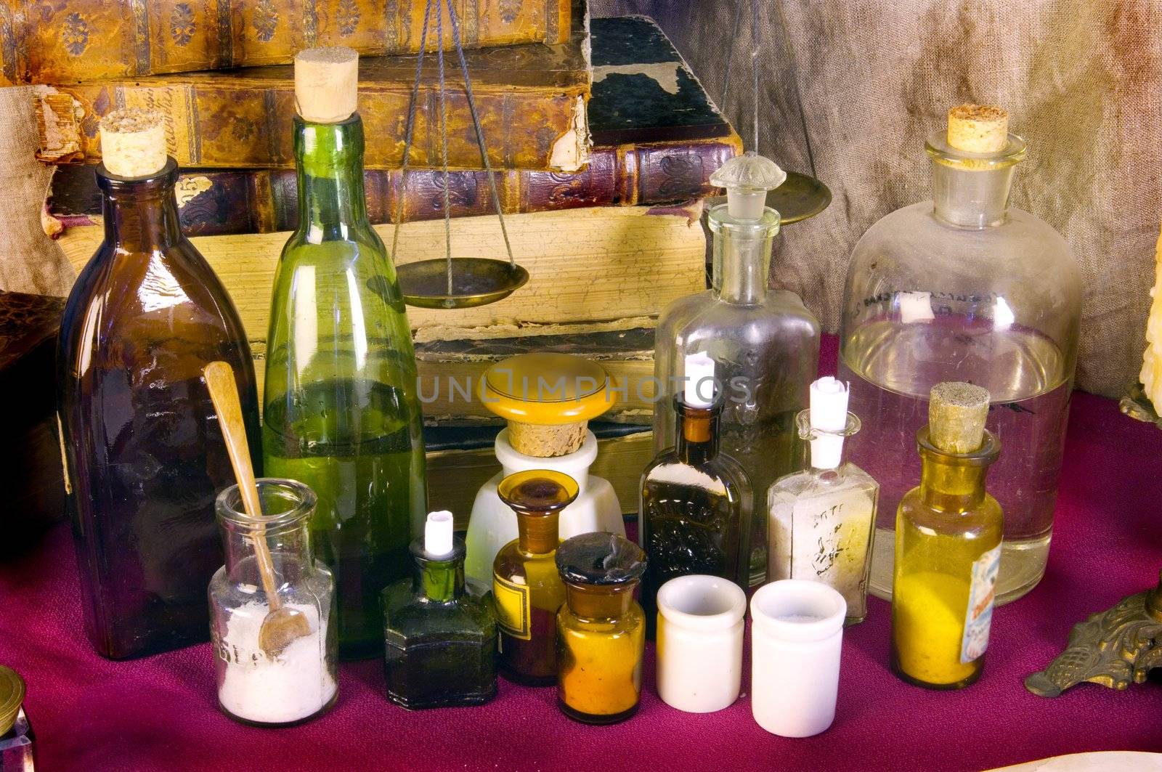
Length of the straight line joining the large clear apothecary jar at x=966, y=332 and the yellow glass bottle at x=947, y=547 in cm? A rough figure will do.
I get 14 centimeters.
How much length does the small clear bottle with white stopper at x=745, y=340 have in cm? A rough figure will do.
I make the small clear bottle with white stopper at x=745, y=340 about 20 centimeters.
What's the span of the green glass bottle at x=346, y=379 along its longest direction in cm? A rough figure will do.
28 centimeters, roughly.
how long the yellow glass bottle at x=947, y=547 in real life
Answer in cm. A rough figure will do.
It's 13 centimeters long.
